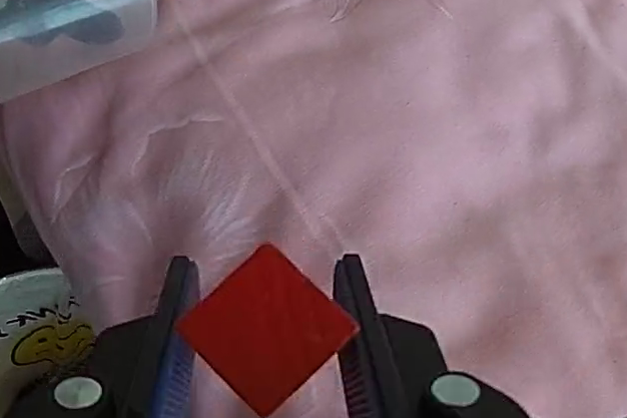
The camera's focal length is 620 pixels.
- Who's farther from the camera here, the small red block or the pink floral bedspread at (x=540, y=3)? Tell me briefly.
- The pink floral bedspread.
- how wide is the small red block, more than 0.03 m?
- No.
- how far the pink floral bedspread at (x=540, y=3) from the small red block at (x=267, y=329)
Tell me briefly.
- Approximately 0.30 m.
